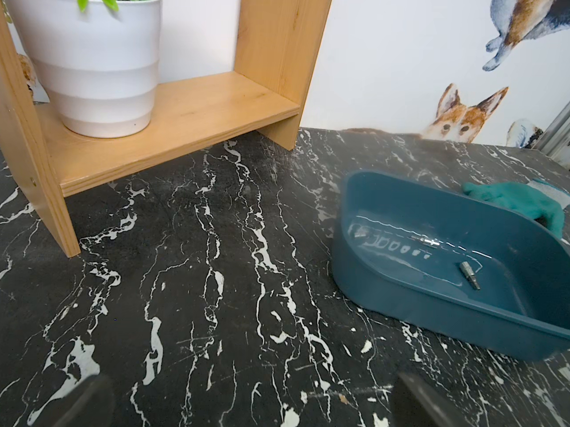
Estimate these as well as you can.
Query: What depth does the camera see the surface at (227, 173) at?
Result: around 16.7 in
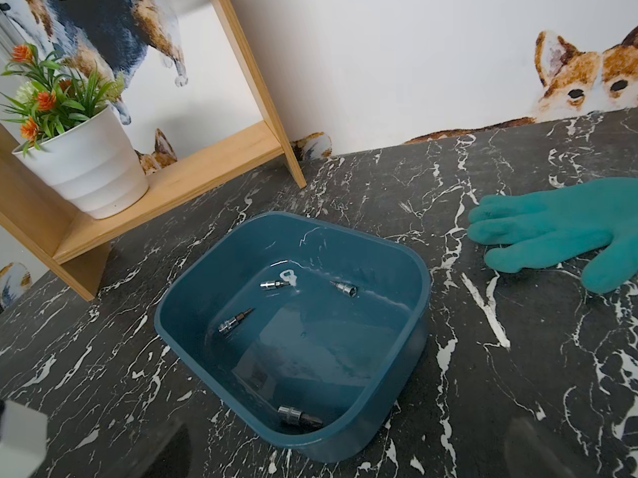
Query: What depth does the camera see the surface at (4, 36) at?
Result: around 28.2 in
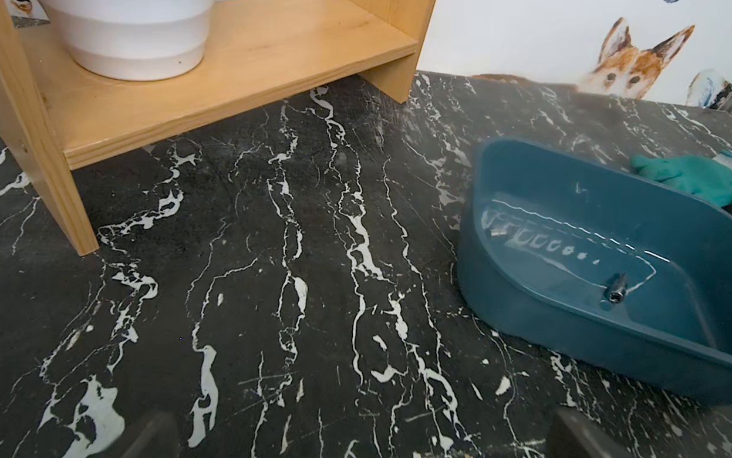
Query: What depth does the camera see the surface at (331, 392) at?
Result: around 9.5 in
